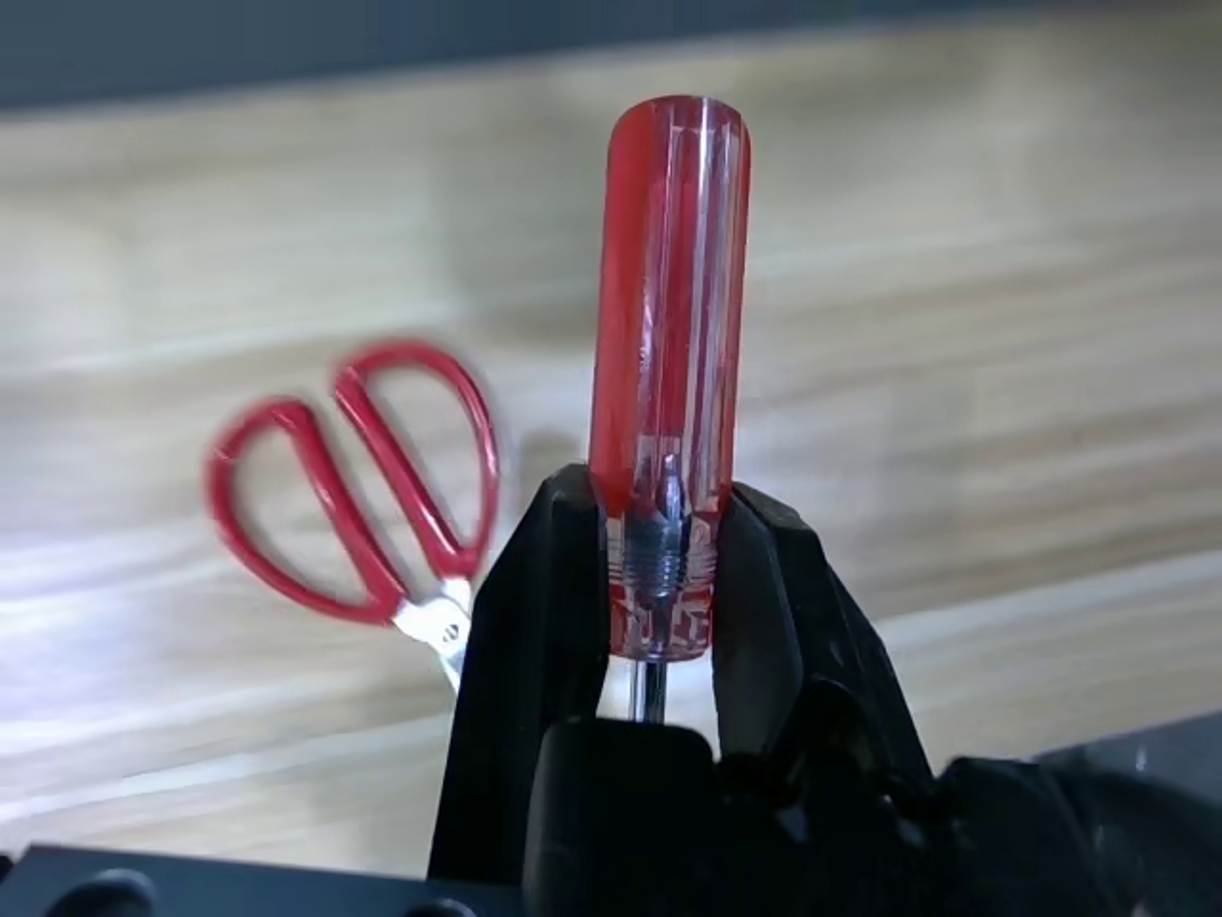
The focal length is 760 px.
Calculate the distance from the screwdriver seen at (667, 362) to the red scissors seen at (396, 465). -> 15.9 cm
